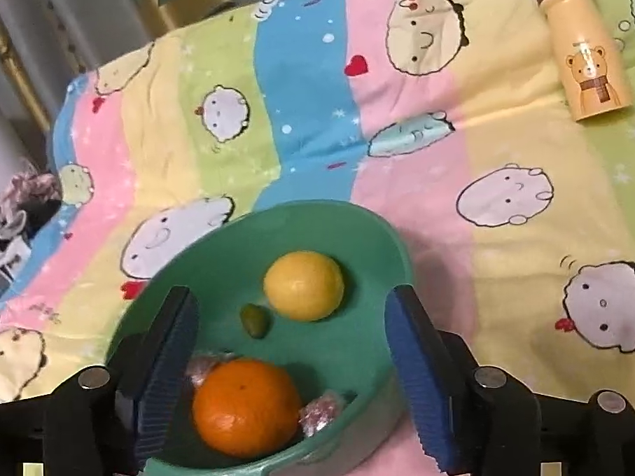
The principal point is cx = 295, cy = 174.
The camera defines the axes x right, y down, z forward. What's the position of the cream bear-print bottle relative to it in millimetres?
(268, -117, 319)
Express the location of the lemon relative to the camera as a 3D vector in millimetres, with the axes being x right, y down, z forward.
(8, 72, 296)
